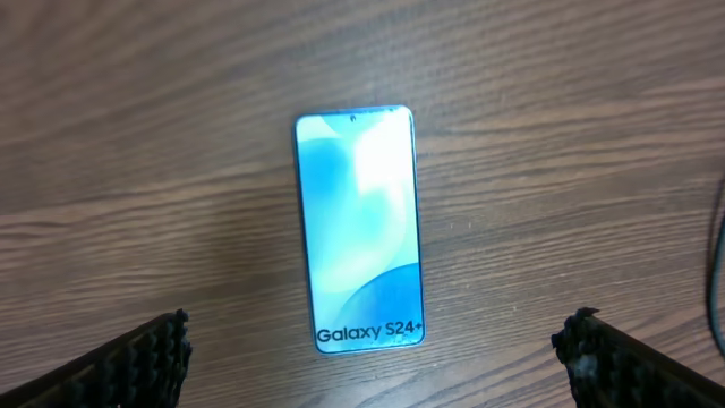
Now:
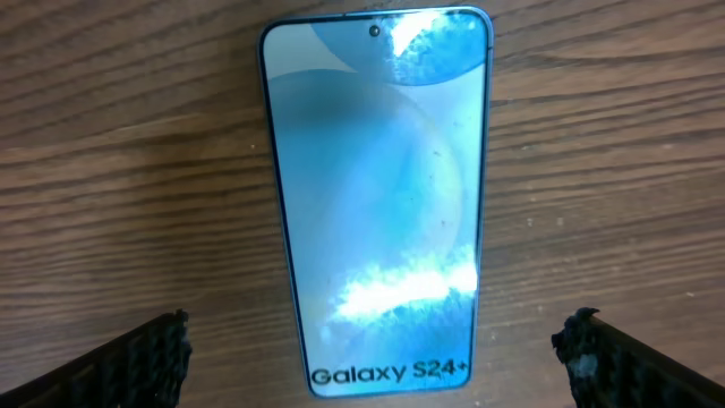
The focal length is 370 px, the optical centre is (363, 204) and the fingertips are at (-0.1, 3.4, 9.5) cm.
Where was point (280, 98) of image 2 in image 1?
[304, 153]
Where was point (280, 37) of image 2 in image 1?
[305, 122]
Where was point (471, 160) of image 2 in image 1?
[410, 189]
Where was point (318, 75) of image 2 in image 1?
[324, 141]
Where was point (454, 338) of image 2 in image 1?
[411, 305]
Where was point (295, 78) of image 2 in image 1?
[312, 143]
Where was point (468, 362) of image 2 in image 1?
[422, 323]
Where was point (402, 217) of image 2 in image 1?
[372, 220]
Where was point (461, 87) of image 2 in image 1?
[401, 149]
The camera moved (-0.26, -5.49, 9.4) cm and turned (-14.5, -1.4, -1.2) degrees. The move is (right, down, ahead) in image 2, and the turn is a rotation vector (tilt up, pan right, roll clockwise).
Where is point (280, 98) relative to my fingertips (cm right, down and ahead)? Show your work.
Same point in image 1: (304, 153)
Lens distortion: small
Corrected for the turn = (304, 153) rotated by (14.5, 1.4, 1.2) degrees = (312, 51)
Disparity in y = 51 - 98 = -47 px
Pixels from centre = 51 - 204 = -153 px
Depth = (focal length * move down - pixels from centre * move ahead) / disparity = (370 * (-5.49) - (-153) * 9.4) / (-47) = (-2031.3 - (-1438.2)) / (-47) = -593.1 / (-47) = 12.6 cm
Right of the camera = (x - centre x) * depth / focal length = (280 - 363) * 12.6 / 370 = -2.8 cm
Down from the camera = (y - centre y) * depth / focal length = (98 - 204) * 12.6 / 370 = -3.6 cm
From the fingertips = (right, down, depth) - fingertips = (-2.8, -3.6, 12.6) - (-0.1, 3.4, 9.5) = (-2.7, -7.0, 3.1) cm
Between the fingers? no
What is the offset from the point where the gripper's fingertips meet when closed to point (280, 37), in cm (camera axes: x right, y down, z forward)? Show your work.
Same point in image 1: (305, 122)
Lens distortion: small
Corrected for the turn = (305, 122) rotated by (14.5, 1.4, 1.2) degrees = (312, 15)
Disparity in x = 312 - 280 = 32 px
Pixels from centre = 312 - 363 = -51 px
Depth = (focal length * move right - pixels from centre * move ahead) / disparity = (370 * (-0.26) - (-51) * 9.4) / 32 = (-96.2 - (-479.4)) / 32 = 383.2 / 32 = 12.0 cm
Right of the camera = (x - centre x) * depth / focal length = (280 - 363) * 12.0 / 370 = -2.7 cm
Down from the camera = (y - centre y) * depth / focal length = (37 - 204) * 12.0 / 370 = -5.4 cm
From the fingertips = (right, down, depth) - fingertips = (-2.7, -5.4, 12.0) - (-0.1, 3.4, 9.5) = (-2.6, -8.8, 2.5) cm
Between the fingers? no
